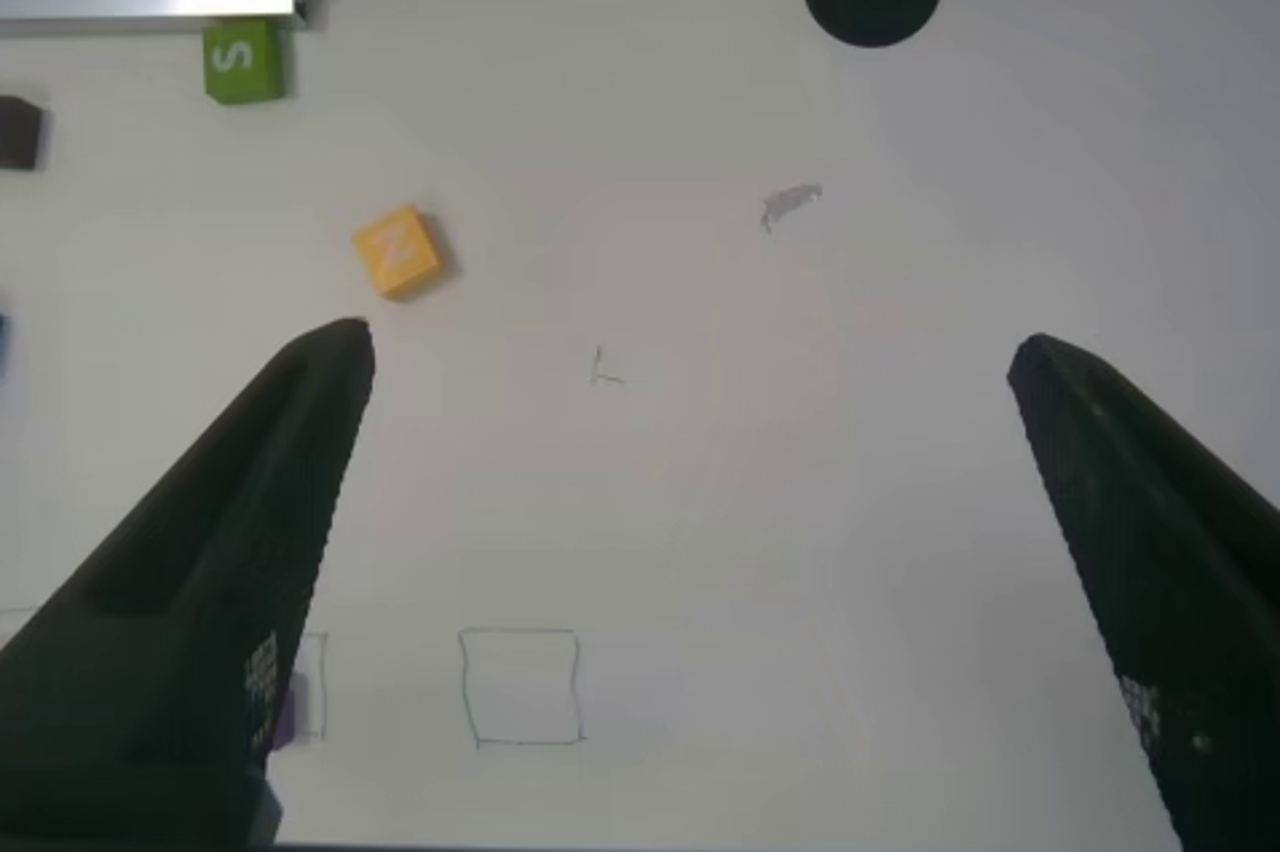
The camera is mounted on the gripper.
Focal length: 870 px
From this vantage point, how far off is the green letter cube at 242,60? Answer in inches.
Close to 14.7 inches.
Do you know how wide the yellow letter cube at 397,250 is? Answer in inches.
Just about 1.1 inches.
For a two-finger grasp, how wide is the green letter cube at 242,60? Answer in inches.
Maybe 1.3 inches.
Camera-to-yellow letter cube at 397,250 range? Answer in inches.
The depth is 14.3 inches.
